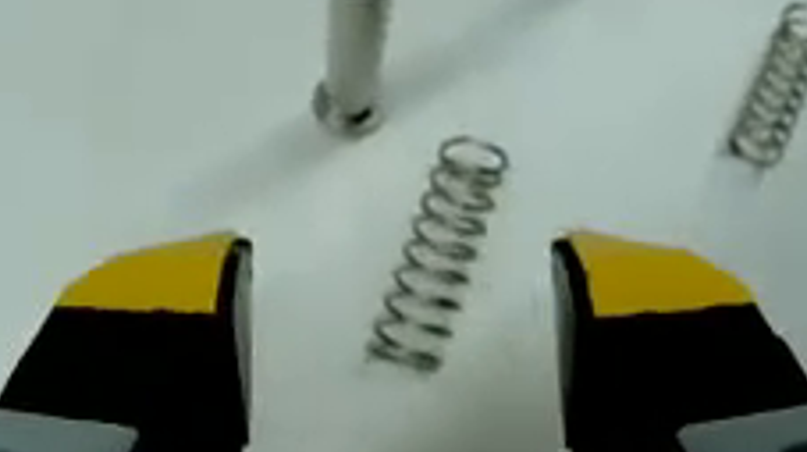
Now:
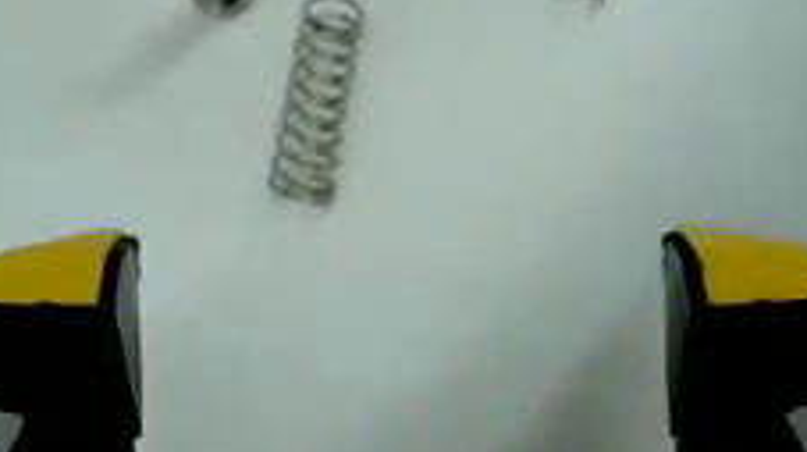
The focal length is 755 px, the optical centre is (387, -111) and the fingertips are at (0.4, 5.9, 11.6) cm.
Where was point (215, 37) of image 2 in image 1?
[334, 158]
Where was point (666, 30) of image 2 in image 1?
out of view
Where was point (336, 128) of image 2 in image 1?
[455, 287]
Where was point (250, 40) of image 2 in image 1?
[373, 169]
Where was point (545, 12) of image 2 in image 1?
[704, 177]
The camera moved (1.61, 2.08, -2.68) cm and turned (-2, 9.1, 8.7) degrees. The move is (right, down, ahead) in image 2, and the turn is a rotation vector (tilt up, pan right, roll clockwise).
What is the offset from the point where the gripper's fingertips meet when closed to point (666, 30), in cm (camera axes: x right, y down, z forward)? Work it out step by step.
In image 1: out of view, so can't triangulate
Estimated depth ≈ 20.9 cm
Right of the camera ≈ 8.2 cm
Down from the camera ≈ 4.1 cm
Offset = (right, down, depth) - fingertips = (8.2, 4.1, 20.9) - (0.4, 5.9, 11.6) = (7.8, -1.8, 9.3) cm
Between the fingers? no
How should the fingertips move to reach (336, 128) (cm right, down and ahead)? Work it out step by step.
In image 1: (455, 287)
Lens distortion: too large to triangulate
Estimated depth ≈ 18.0 cm
Right of the camera ≈ -1.2 cm
Down from the camera ≈ 5.9 cm
Offset = (right, down, depth) - fingertips = (-1.2, 5.9, 18.0) - (0.4, 5.9, 11.6) = (-1.6, 0.0, 6.4) cm
Between the fingers? no
